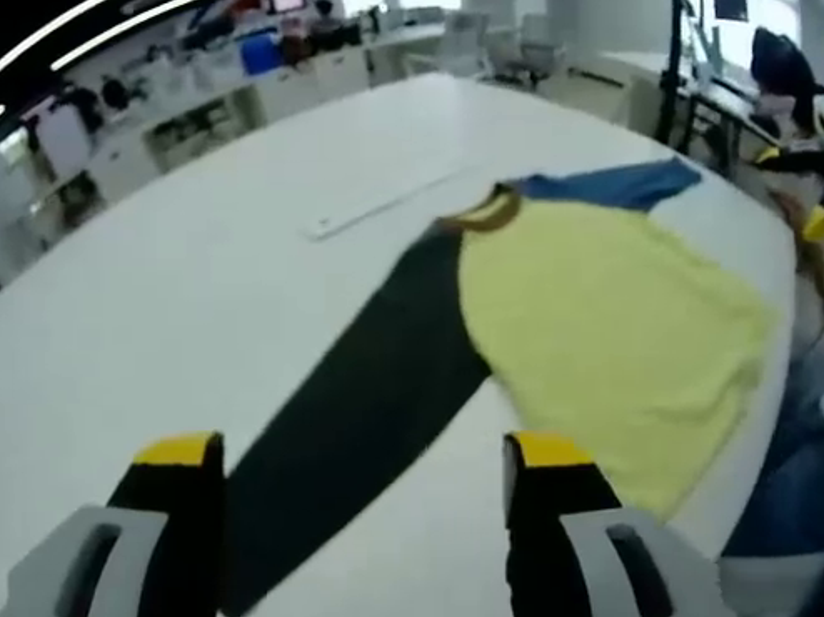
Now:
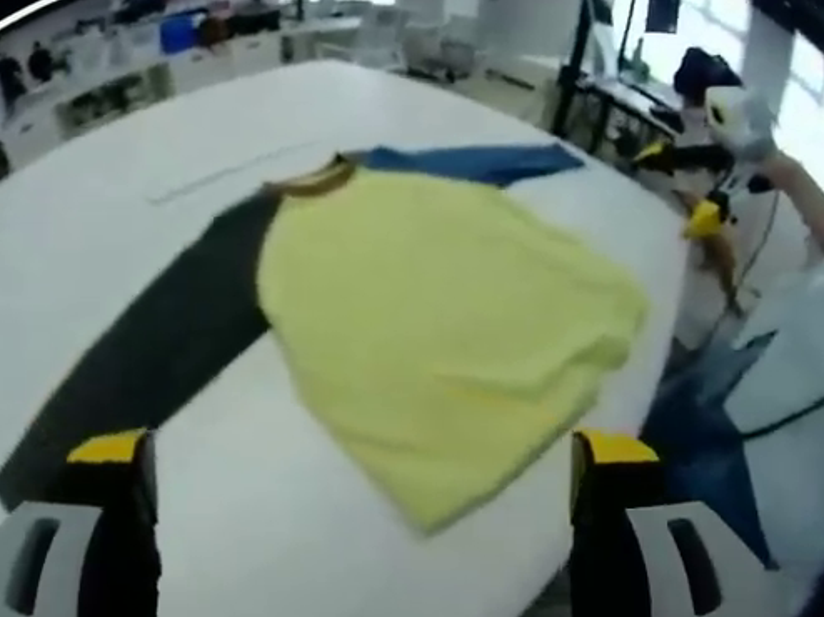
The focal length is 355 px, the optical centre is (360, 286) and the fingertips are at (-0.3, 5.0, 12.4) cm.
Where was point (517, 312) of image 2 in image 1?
[686, 342]
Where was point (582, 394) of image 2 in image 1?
[733, 414]
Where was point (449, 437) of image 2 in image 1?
[648, 463]
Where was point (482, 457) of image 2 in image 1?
[670, 478]
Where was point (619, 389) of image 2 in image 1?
[757, 406]
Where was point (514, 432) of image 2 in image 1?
[690, 453]
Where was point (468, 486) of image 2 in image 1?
[660, 503]
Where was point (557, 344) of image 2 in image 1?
[716, 369]
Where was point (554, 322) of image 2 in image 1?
[712, 349]
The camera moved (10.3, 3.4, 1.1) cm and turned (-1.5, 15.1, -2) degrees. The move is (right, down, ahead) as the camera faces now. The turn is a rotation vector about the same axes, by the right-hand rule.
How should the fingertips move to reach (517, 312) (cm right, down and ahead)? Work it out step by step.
Same point in image 1: (686, 342)
Lens distortion: too large to triangulate
Estimated depth ~ 29.6 cm
Right of the camera ~ 14.2 cm
Down from the camera ~ 2.3 cm
Offset = (right, down, depth) - fingertips = (14.2, 2.3, 29.6) - (-0.3, 5.0, 12.4) = (14.5, -2.7, 17.2) cm
Is that point where the fingertips would close? no
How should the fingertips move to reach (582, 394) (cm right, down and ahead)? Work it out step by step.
Same point in image 1: (733, 414)
Lens distortion: too large to triangulate
Estimated depth ~ 23.8 cm
Right of the camera ~ 18.2 cm
Down from the camera ~ 8.8 cm
Offset = (right, down, depth) - fingertips = (18.2, 8.8, 23.8) - (-0.3, 5.0, 12.4) = (18.5, 3.8, 11.4) cm
Is that point where the fingertips would close? no
